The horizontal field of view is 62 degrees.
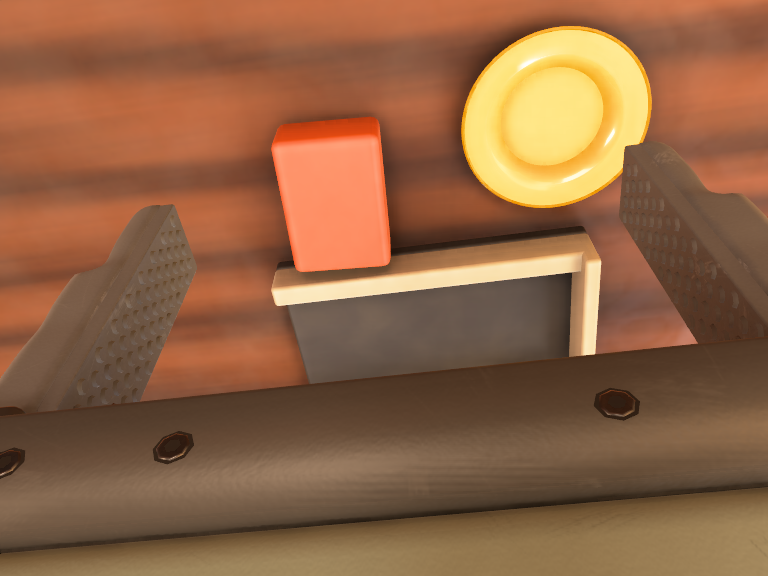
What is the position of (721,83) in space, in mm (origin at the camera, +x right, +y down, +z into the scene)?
(160, -97, 302)

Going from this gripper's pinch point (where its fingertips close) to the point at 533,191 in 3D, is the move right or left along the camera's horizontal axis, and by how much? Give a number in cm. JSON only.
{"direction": "right", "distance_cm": 7.1}

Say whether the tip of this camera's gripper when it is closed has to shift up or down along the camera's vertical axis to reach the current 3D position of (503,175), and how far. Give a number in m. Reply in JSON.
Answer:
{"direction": "up", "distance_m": 0.036}

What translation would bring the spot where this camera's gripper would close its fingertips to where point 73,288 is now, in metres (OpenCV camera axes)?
(-0.068, 0.020, -0.031)

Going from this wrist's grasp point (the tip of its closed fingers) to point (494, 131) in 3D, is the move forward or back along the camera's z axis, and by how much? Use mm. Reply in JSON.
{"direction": "forward", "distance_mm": 143}

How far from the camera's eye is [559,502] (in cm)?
6.3

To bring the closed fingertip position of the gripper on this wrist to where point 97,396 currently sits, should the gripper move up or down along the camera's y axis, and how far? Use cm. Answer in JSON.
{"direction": "down", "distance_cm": 3.9}

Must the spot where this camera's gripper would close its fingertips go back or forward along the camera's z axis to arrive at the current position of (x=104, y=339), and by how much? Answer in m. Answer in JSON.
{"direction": "back", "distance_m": 0.043}

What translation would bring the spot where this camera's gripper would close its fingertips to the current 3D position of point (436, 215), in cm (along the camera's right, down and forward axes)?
(2.5, -1.9, 18.0)

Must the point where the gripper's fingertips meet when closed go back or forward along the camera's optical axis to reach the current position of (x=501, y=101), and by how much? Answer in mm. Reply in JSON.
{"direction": "forward", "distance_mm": 135}

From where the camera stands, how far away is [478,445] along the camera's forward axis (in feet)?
0.223

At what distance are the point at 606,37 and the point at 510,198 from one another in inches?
3.33

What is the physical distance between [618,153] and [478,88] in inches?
3.04

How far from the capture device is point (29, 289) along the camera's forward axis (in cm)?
37.1

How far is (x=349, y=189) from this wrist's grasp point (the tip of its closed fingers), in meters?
0.144

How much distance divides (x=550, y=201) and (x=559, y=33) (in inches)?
3.22

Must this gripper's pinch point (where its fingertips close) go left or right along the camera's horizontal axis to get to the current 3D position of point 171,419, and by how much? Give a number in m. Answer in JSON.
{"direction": "left", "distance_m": 0.029}

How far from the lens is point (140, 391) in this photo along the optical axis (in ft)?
0.428

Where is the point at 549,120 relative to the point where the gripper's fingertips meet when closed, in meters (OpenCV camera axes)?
(0.076, -0.061, 0.145)

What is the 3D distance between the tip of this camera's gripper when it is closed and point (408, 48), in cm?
15.8
